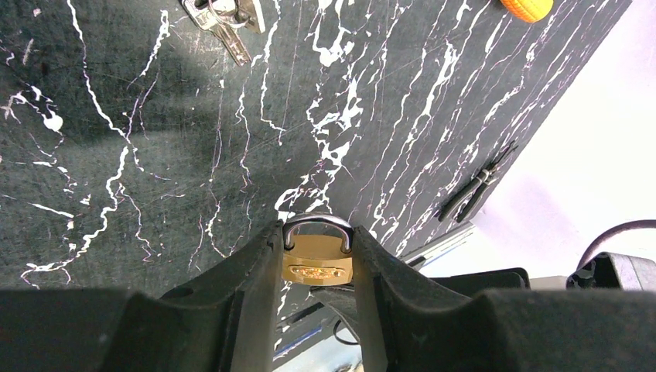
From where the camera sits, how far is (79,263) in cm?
17.3

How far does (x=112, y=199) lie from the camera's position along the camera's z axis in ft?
0.53

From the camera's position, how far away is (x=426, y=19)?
0.22 metres

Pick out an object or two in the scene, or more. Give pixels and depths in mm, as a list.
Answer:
- small brass padlock (317, 265): 156 mm

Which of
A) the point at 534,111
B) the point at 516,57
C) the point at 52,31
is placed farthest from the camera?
the point at 534,111

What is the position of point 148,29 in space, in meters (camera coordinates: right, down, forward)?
(-0.066, -0.061, 0.127)

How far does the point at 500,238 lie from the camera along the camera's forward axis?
70.4 centimetres

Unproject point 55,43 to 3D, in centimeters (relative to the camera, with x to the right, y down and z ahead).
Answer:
(-9.1, -5.0, 11.2)

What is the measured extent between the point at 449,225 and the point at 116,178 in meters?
0.58

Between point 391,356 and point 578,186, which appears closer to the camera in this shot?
point 391,356

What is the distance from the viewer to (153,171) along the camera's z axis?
0.17 meters

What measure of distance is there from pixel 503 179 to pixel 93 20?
0.71m

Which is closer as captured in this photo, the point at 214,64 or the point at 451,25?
the point at 214,64

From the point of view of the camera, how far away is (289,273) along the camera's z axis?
0.16 m

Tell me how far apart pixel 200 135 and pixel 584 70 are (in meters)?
0.62

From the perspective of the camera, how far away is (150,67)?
0.14 m

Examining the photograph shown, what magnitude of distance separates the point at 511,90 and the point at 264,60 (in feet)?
1.12

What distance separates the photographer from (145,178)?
0.17 metres
